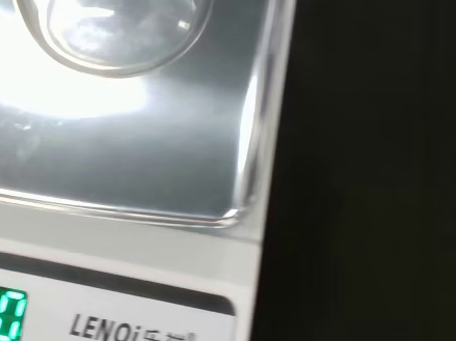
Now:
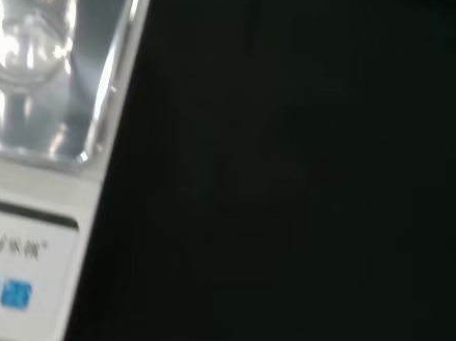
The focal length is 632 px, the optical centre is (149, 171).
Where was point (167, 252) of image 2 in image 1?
[356, 329]
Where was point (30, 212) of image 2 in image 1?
[169, 292]
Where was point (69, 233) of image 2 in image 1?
[223, 321]
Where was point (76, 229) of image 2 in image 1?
[232, 314]
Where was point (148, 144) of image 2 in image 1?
[311, 183]
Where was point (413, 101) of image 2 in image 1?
out of view
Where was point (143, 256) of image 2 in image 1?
[323, 336]
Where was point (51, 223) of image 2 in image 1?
[198, 305]
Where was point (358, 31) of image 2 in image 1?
out of view
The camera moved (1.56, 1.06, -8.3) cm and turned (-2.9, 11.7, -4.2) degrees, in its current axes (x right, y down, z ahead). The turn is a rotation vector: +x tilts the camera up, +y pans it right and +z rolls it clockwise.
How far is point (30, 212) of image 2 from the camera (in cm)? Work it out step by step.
Same point in image 1: (169, 292)
Lens distortion: small
Corrected for the turn = (169, 292) rotated by (2.9, -11.7, 4.2) degrees = (31, 257)
Parallax in y = 257 − 212 = 45 px
Pixels from centre = 257 − 171 = 86 px
Depth = (focal length × move down − pixels from centre × move ahead) ÷ parallax = (632 × 1.06 − 86 × (-8.3)) ÷ 45 = (669.92 − (-713.8)) ÷ 45 = 1383.72 ÷ 45 = 30.7 cm
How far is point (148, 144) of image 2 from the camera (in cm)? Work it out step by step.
Same point in image 1: (311, 183)
Lens distortion: small
Corrected for the turn = (311, 183) rotated by (2.9, -11.7, 4.2) degrees = (179, 158)
Parallax in x = 179 − 148 = 31 px
Pixels from centre = 179 − 149 = 30 px
Depth = (focal length × move right − pixels from centre × move ahead) ÷ parallax = (632 × 1.56 − 30 × (-8.3)) ÷ 31 = (985.92 − (-249)) ÷ 31 = 1234.92 ÷ 31 = 39.8 cm
